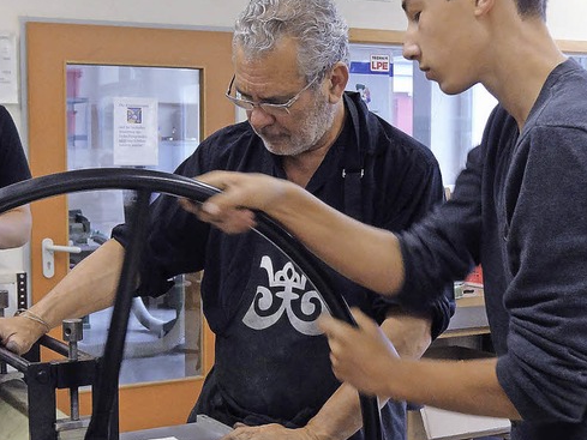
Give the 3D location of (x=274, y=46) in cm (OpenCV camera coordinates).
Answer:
(-3, -27, 148)

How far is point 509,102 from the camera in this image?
1.09 metres

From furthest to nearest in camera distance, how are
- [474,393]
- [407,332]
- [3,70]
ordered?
[3,70], [407,332], [474,393]

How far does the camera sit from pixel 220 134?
170cm

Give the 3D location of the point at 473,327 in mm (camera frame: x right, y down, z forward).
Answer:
(703, 422, 3692)

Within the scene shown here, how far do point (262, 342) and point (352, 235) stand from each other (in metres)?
0.36

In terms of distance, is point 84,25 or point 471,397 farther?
point 84,25

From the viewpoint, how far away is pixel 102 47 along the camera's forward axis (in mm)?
3594

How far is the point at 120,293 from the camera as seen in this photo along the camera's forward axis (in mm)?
967

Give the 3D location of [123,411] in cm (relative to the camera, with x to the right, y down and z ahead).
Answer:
(-68, 76, 372)

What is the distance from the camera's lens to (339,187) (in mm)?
1584

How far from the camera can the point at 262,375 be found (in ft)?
4.99

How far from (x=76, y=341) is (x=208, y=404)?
0.64 metres

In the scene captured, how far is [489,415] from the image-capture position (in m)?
1.02

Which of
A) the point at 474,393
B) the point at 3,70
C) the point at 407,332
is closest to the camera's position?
the point at 474,393

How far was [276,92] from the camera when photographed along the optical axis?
1.50 metres

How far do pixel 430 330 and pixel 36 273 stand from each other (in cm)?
230

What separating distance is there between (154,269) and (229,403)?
263 mm

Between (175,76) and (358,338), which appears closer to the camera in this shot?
(358,338)

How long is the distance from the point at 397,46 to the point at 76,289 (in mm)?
3025

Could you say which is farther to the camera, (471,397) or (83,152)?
(83,152)

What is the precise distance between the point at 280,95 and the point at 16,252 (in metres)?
2.23

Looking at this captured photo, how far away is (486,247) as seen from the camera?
1.22 metres
